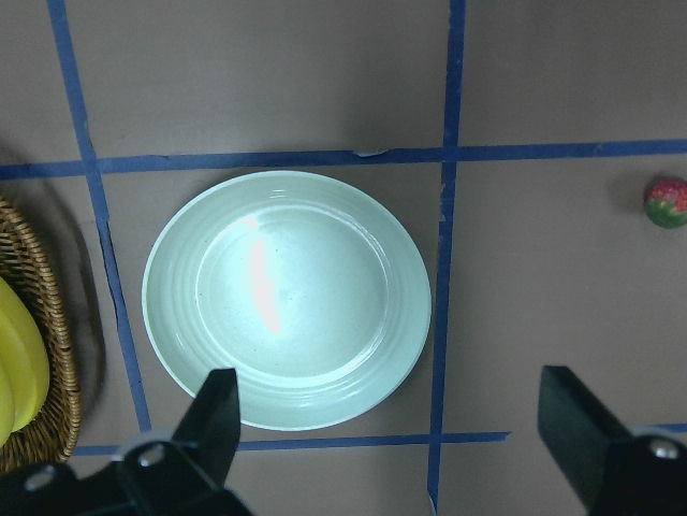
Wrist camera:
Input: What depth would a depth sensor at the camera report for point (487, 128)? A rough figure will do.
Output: about 33 centimetres
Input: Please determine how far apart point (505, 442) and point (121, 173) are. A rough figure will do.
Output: about 36 centimetres
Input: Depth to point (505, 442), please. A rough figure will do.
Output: about 42 centimetres
